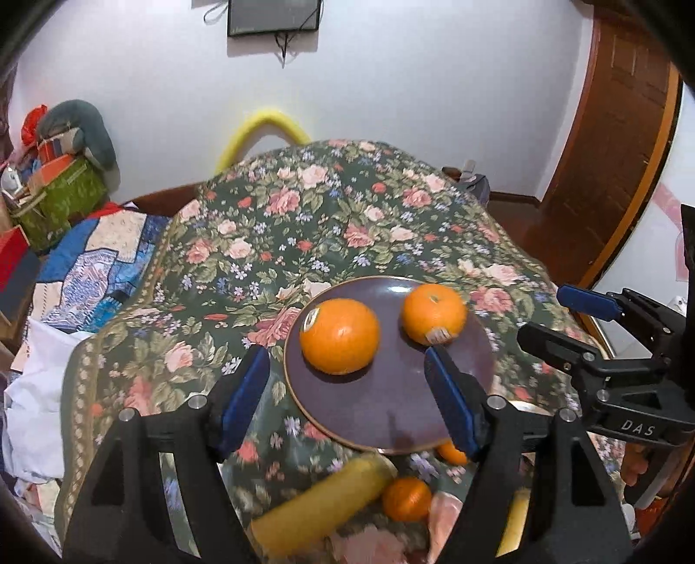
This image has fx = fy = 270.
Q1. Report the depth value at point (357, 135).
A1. about 1270 mm

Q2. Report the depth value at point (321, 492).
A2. about 136 mm

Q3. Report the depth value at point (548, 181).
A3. about 1640 mm

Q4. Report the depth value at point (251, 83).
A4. about 930 mm

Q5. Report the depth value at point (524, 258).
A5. about 418 mm

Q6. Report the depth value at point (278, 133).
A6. about 1150 mm

